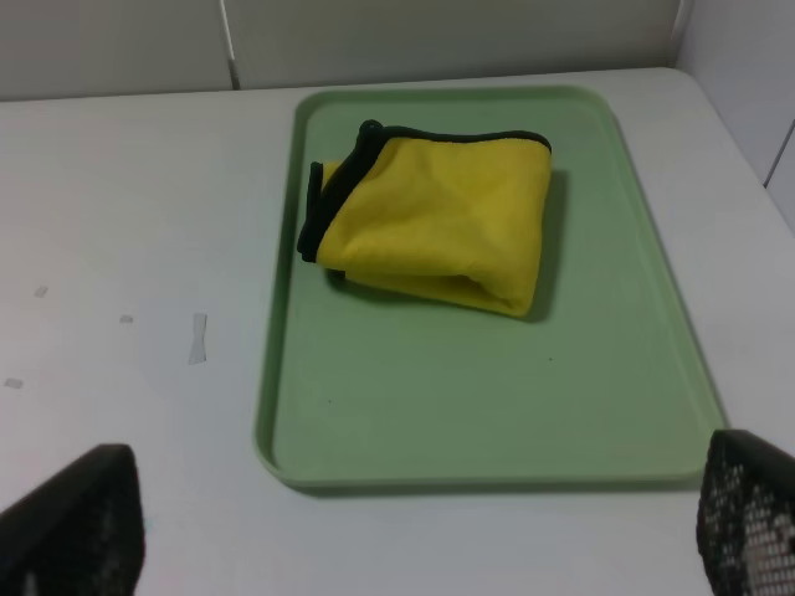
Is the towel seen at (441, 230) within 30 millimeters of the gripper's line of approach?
no
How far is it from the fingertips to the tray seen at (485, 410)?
~32.4 centimeters
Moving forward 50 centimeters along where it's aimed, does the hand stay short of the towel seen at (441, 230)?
no
